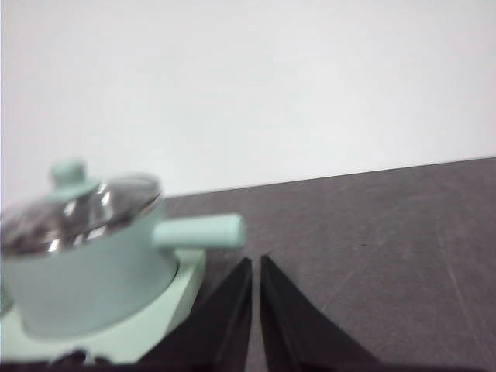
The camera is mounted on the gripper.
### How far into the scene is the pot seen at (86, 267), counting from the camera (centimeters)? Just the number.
28.7

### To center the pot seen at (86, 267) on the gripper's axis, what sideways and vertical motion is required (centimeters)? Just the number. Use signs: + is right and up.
[-13.8, -9.5]

